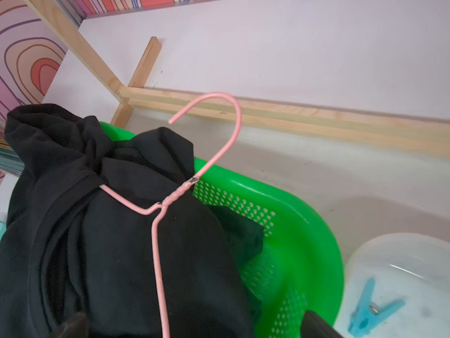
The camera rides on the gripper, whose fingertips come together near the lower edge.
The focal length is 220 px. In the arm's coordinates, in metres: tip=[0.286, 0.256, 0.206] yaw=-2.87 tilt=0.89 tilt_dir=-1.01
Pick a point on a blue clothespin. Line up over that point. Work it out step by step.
Blue clothespin: at (369, 317)
Where the gripper would land: (240, 307)
Error right in the image ~ 0.118 m
Error up in the image ~ -0.009 m
Image right, in the arm's axes = (cos(yaw), sin(yaw)) = (cos(-2.87), sin(-2.87)) = (-0.963, -0.268)
Image up, in the arm's axes = (-sin(yaw), cos(yaw)) = (0.268, -0.963)
Move = error right * image right + error up * image up = 0.118 * (-0.963, -0.268) + (-0.009) * (0.268, -0.963) = (-0.116, -0.023) m
Target = tip + move = (0.286, 0.256) + (-0.116, -0.023) = (0.170, 0.233) m
Distance to move = sqrt((-0.116)**2 + (-0.023)**2) = 0.118 m
Lined up to begin with (within 0.02 m)? 0.118 >= 0.02, so no
